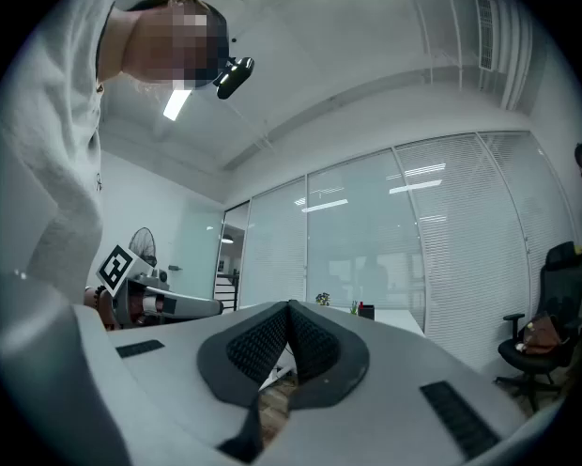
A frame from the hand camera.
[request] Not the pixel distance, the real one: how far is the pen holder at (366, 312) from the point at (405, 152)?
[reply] 1.56 m
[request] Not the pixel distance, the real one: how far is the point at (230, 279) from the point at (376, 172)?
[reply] 2.96 m
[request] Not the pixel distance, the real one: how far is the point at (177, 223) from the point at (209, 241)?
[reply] 0.68 m
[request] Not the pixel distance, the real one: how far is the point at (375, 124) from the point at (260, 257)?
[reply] 2.32 m
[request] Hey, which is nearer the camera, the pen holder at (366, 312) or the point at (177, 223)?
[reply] The pen holder at (366, 312)
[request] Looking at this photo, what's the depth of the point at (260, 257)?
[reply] 1.88 m
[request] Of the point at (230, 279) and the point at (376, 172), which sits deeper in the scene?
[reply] The point at (230, 279)
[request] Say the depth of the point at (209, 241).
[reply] 2.51 m
